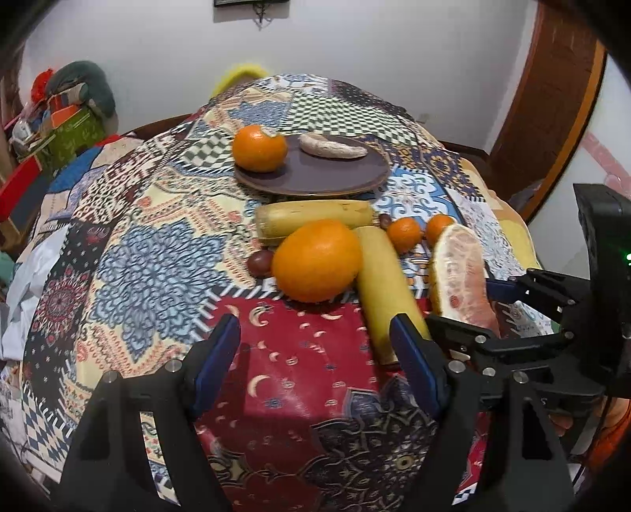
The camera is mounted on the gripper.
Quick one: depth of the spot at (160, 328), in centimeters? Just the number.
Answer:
14
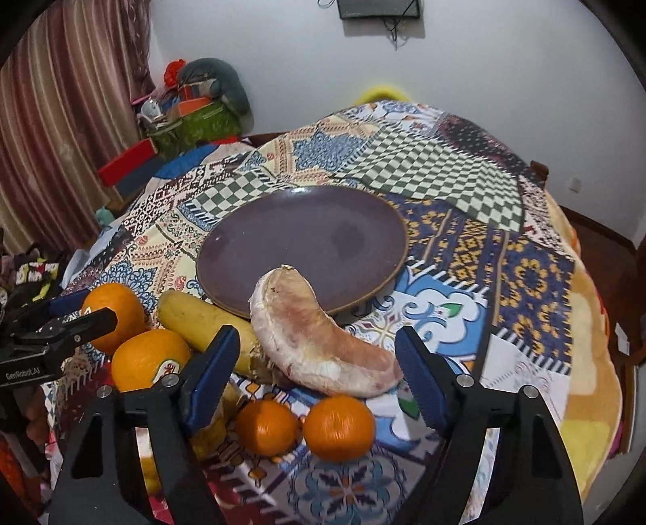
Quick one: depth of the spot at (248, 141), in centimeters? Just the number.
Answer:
90
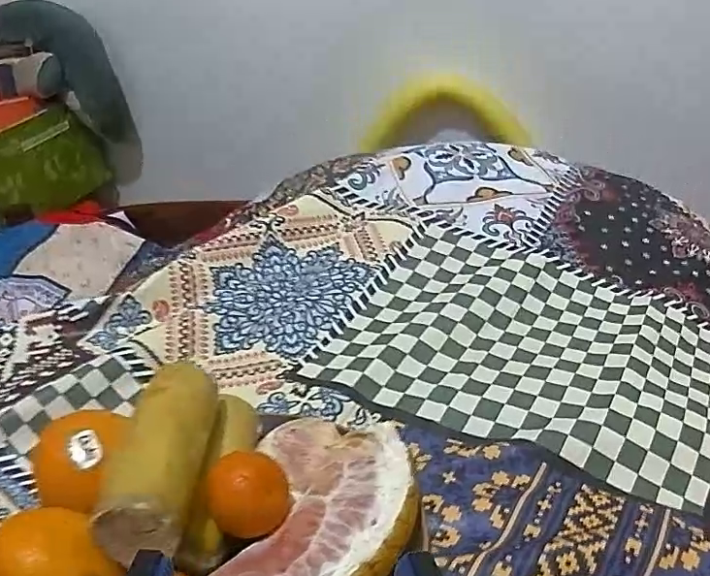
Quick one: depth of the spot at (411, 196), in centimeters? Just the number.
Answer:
52
